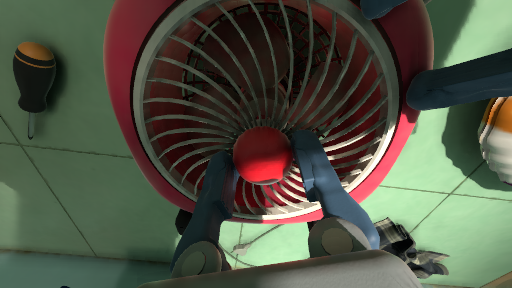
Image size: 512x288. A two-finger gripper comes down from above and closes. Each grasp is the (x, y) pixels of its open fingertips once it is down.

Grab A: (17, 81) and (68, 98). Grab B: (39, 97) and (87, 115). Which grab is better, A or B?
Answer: A

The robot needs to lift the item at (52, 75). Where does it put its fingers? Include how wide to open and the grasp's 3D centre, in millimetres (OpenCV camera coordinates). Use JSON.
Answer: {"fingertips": [[8, 55], [79, 85]], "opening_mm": 79, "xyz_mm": [-277, -96, 242]}

